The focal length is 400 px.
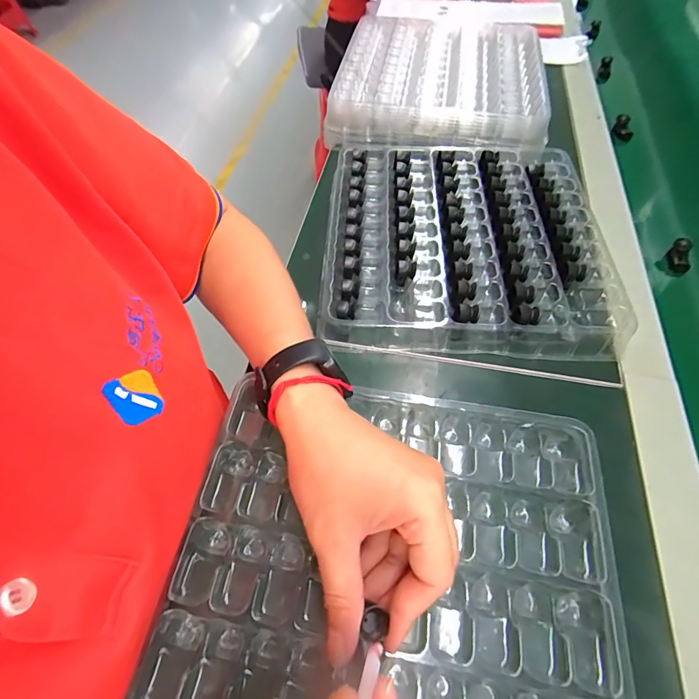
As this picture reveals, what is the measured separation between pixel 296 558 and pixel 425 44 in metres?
0.64

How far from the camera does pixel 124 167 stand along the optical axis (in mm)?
210

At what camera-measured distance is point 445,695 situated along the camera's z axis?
0.716 ft

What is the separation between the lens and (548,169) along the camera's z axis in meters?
0.44

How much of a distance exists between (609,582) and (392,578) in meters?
0.12

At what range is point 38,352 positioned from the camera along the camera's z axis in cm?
14.8

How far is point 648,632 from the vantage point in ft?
0.75

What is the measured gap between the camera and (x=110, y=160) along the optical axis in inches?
7.93

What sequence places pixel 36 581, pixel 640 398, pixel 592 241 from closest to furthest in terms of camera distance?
pixel 36 581 < pixel 640 398 < pixel 592 241

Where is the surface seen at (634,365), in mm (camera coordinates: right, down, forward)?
(232, 13, 323)

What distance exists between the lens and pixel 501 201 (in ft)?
1.30

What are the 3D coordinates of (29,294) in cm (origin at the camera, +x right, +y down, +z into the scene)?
(-11.9, -2.1, 14.9)

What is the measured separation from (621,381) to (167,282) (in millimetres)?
345

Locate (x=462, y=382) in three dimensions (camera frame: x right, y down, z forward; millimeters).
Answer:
(93, 27, 327)

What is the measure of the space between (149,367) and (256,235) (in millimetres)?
159

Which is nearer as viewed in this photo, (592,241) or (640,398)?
(640,398)

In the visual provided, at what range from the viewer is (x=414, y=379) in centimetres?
33.4

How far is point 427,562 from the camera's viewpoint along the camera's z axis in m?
0.18

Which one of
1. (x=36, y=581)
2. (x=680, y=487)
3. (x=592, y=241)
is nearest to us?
(x=36, y=581)

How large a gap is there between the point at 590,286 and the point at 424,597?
0.29 metres

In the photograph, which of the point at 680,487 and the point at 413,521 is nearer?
the point at 413,521

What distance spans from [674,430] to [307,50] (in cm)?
143.5

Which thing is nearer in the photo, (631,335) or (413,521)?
(413,521)
